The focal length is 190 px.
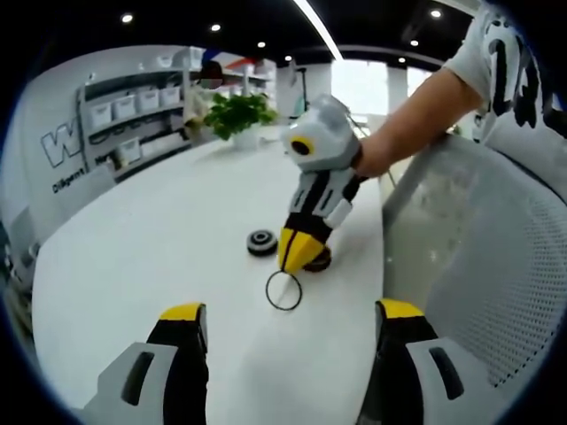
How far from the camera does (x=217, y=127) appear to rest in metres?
0.777

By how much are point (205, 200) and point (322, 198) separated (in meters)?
0.318

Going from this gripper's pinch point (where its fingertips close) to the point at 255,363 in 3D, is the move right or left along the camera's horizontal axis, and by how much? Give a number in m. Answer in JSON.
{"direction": "left", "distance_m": 0.033}

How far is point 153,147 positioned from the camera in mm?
1880

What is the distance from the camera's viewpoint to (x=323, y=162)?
20.2cm

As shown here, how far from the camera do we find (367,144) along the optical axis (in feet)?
0.728

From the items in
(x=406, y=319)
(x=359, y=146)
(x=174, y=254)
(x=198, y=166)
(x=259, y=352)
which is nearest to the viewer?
(x=406, y=319)

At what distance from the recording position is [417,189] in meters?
0.279

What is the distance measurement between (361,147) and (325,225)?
11.2 cm

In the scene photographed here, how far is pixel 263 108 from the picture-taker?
0.780 m

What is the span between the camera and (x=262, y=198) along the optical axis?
403 mm

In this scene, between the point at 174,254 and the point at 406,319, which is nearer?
the point at 406,319

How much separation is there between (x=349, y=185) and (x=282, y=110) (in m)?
4.925

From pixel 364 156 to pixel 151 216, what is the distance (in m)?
0.466

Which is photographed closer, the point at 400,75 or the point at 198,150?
the point at 198,150

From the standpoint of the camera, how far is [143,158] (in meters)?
1.731

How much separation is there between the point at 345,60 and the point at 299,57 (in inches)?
49.10

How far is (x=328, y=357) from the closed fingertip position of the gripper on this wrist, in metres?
0.081

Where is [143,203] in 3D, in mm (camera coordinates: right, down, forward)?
(-434, -41, 445)

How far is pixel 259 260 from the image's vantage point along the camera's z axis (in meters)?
0.249

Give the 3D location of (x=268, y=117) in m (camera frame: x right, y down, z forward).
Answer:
(-0.091, -0.471, 0.802)

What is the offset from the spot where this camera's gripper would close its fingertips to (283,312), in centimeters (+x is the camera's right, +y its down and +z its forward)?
(-0.8, 4.3, 6.6)

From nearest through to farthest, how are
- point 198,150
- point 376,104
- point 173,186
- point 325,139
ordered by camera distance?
point 325,139 → point 173,186 → point 198,150 → point 376,104

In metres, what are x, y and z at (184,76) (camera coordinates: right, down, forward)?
(-1.356, -1.840, 1.673)

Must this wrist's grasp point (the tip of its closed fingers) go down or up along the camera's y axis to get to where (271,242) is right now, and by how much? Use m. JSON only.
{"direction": "up", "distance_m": 0.024}

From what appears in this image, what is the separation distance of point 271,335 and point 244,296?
0.059 m

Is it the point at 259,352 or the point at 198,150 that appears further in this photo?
the point at 198,150
